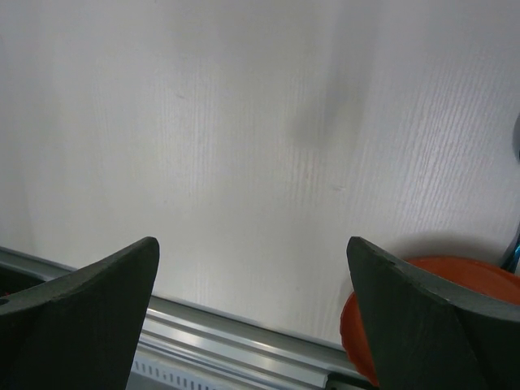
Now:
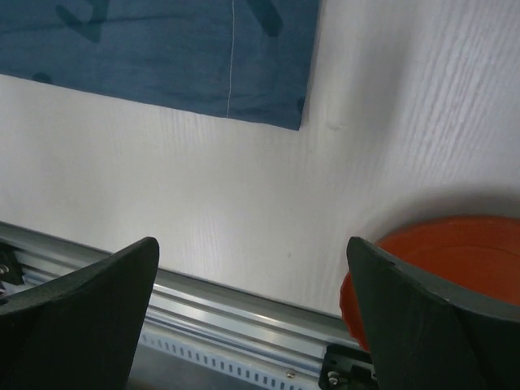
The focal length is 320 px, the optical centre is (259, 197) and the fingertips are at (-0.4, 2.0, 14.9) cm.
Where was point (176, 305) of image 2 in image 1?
[173, 331]
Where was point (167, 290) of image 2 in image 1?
[164, 316]
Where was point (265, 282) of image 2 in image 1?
[264, 311]
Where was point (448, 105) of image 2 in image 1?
[415, 176]
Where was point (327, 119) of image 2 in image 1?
[331, 182]
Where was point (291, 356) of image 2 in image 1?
[290, 384]
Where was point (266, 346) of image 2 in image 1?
[264, 374]
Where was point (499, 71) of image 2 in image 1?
[446, 156]
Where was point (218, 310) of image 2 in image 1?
[215, 336]
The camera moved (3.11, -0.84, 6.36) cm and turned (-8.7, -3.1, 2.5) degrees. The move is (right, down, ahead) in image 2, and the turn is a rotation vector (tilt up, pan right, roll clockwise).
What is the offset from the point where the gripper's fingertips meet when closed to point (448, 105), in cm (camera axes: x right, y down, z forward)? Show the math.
Match in image 1: (415, 176)
Lens distortion: small, but there's too little parallax to triangulate reliably
Estimated depth ≈ 17.4 cm
Right of the camera ≈ 10.4 cm
Down from the camera ≈ -5.1 cm
From the fingertips = (right, down, depth) - fingertips = (10.4, -5.1, 17.4) - (-0.4, 2.0, 14.9) = (10.8, -7.1, 2.5) cm
Is that point where the fingertips would close? no
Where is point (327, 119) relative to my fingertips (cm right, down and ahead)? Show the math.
Match in image 1: (331, 182)
Lens distortion: small
Corrected for the turn = (331, 182) rotated by (8.7, 3.1, -2.5) degrees = (349, 128)
Parallax in x = 349 - 327 = 22 px
Pixels from centre = 349 - 259 = 90 px
Depth = (focal length * move right - pixels from centre * move ahead) / parallax = (320 * 3.11 - 90 * 6.36) / 22 = (995.2 - 572.4) / 22 = 422.8 / 22 = 19.2 cm
Right of the camera = (x - centre x) * depth / focal length = (327 - 259) * 19.2 / 320 = 4.1 cm
Down from the camera = (y - centre y) * depth / focal length = (119 - 197) * 19.2 / 320 = -4.7 cm
From the fingertips = (right, down, depth) - fingertips = (4.1, -4.7, 19.2) - (-0.4, 2.0, 14.9) = (4.5, -6.7, 4.3) cm
Is that point where the fingertips would close? no
